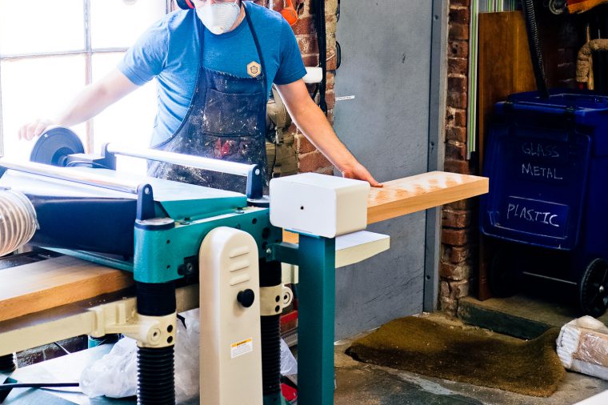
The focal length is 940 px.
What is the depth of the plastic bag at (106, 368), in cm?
186.9
